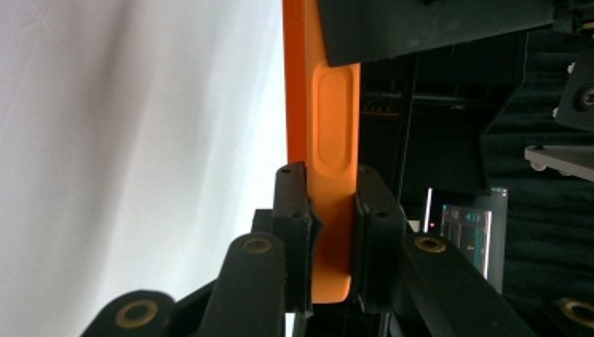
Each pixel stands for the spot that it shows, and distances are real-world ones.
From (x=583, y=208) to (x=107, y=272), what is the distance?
2.769 m

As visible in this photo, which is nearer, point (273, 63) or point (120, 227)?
point (120, 227)

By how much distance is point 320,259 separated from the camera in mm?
90

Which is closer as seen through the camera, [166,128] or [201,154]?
[166,128]

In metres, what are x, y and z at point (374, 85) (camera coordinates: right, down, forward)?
(0.481, -0.515, 2.157)

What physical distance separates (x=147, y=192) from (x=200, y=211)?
4.9 centimetres

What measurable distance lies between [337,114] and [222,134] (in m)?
0.151

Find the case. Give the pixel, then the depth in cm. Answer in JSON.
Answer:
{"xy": [328, 139], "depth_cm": 8.5}

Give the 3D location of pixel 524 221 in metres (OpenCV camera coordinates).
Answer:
(1.462, 0.339, 2.222)

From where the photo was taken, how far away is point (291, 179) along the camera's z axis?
101mm

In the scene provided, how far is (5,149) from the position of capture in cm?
10.3

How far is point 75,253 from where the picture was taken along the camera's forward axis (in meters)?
0.129

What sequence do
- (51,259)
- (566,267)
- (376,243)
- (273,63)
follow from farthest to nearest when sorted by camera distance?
(566,267) → (273,63) → (51,259) → (376,243)

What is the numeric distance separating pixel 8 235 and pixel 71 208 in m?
0.021

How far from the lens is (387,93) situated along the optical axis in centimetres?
214.8

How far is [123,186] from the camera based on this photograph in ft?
0.486

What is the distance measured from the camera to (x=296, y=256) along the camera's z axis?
79 mm

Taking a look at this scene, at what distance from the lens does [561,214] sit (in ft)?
7.185
